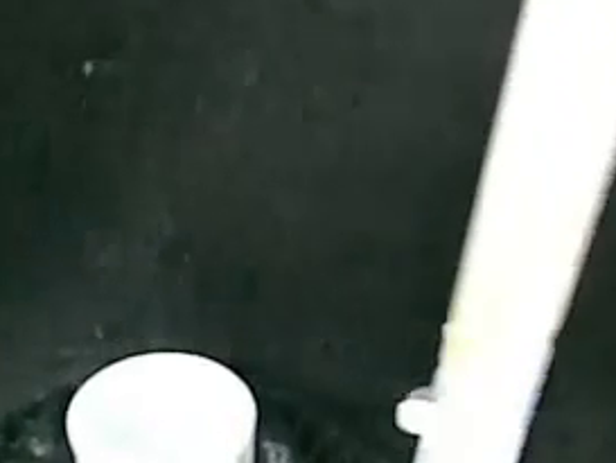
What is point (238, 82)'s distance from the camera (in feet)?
0.392

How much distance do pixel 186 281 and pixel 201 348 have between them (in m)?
0.010

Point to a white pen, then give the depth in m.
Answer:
(572,145), 0.123 m

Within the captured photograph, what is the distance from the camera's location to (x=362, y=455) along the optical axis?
0.384ft

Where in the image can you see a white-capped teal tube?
[159, 437]

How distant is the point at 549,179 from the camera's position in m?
0.124

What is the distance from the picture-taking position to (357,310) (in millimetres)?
133

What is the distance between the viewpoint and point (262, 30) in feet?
0.384

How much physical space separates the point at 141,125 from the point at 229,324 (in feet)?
0.095

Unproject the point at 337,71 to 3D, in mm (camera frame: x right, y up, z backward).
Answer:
(3, 18, -119)

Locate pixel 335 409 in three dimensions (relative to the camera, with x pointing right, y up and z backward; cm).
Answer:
(0.4, -2.4, -13.9)

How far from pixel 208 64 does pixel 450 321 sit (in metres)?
0.045

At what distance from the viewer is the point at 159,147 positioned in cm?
12.2

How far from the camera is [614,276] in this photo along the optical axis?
13.2 cm

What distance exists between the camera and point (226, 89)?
0.120 meters

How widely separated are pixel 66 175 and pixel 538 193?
57 millimetres
